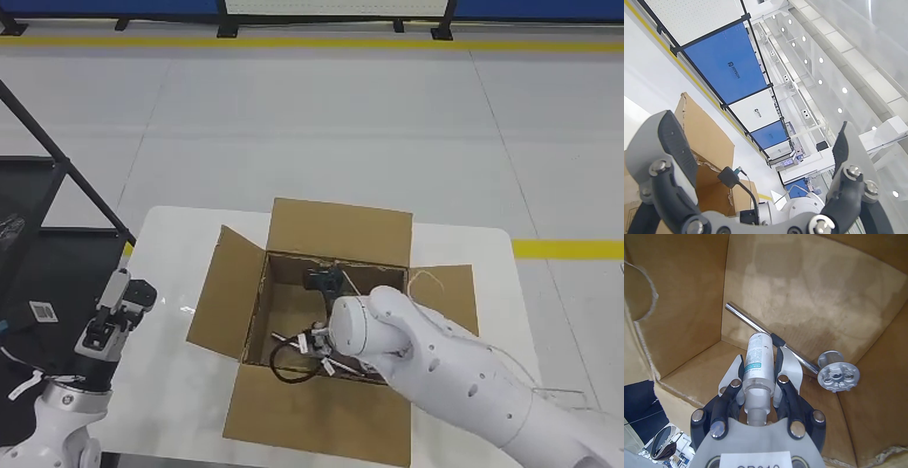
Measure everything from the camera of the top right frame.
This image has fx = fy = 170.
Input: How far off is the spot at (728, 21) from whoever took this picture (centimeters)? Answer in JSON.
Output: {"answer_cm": 222.0}
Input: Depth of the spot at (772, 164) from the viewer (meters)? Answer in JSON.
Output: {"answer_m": 6.863}
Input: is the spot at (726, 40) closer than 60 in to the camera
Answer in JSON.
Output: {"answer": false}
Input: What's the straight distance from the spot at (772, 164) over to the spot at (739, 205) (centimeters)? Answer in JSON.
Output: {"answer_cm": 653.0}
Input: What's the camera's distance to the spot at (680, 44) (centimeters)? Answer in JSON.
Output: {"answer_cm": 226.5}
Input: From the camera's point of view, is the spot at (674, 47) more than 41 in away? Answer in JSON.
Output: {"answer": true}
